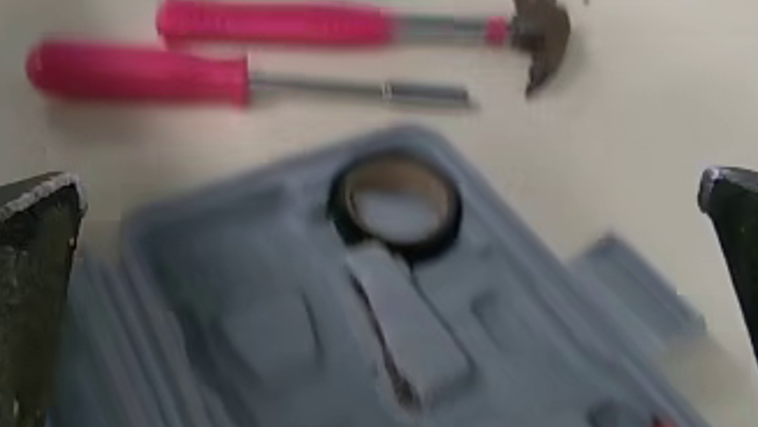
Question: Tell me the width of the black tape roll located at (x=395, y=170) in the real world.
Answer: That'd be about 4.5 cm.

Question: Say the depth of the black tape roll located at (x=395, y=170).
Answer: The black tape roll located at (x=395, y=170) sits about 31.7 cm away.

